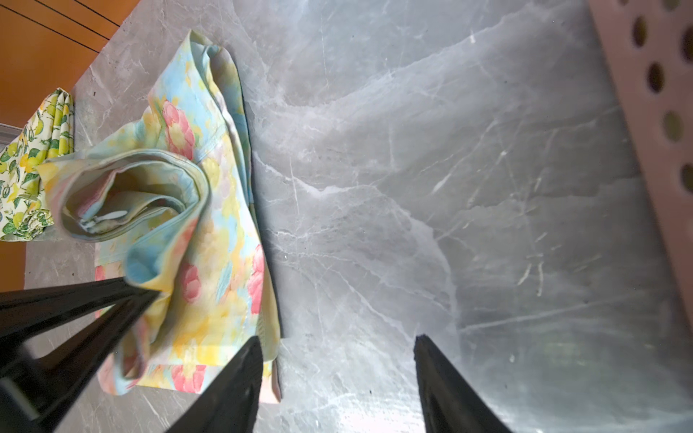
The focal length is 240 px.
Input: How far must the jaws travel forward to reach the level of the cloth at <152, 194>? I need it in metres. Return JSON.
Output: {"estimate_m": 0.113}
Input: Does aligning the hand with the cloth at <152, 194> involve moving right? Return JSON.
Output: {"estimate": false}
